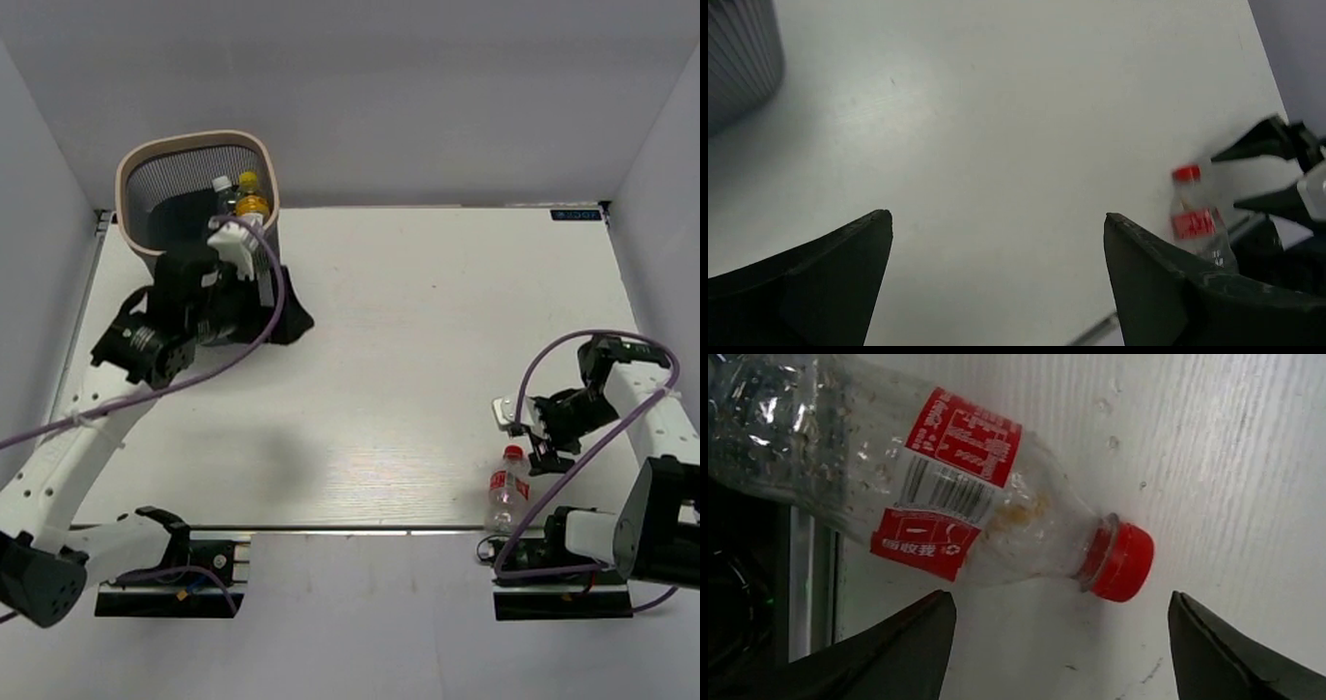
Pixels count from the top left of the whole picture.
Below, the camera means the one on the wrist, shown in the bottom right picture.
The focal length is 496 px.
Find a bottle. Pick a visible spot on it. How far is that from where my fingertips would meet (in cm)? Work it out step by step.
Where the fingertips would meet: at (1059, 599), depth ≈ 14.9 cm
Bottle: at (791, 424), depth ≈ 14.3 cm
Ahead = object depth − fingertip depth = 14.3 − 14.9 = -0.6 cm
Right of the fingertips ≈ -7.8 cm
Down from the fingertips ≈ -5.2 cm
Total distance = √(ahead² + right² + down²) = √((-0.6)² + (-7.8)² + (-5.2)²) = 9.4 cm
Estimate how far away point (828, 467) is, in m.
0.14
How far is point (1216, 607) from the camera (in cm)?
21.4
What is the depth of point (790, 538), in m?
0.21
